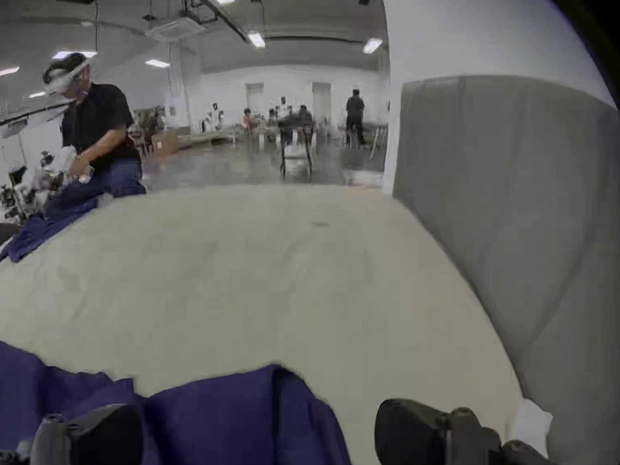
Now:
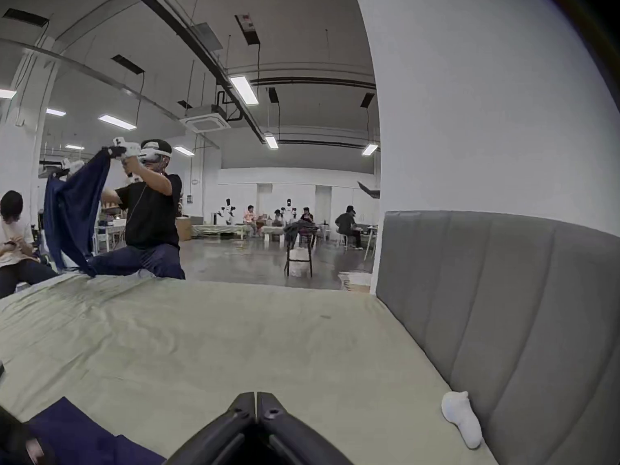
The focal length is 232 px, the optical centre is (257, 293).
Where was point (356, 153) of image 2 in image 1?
[356, 49]
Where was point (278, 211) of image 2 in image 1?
[272, 111]
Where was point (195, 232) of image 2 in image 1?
[182, 142]
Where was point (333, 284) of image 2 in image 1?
[336, 181]
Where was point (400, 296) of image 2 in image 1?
[434, 198]
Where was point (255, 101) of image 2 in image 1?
[231, 0]
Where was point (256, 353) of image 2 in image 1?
[192, 303]
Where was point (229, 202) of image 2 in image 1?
[216, 106]
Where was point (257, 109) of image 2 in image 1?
[235, 7]
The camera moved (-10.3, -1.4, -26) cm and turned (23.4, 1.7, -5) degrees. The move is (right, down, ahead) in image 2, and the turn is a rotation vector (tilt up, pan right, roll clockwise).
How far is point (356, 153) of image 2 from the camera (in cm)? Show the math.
In image 1: (356, 49)
Lens distortion: too large to triangulate
Estimated depth ≈ 752.2 cm
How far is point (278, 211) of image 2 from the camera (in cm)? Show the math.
In image 1: (272, 111)
Lens distortion: too large to triangulate
Estimated depth ≈ 855.8 cm
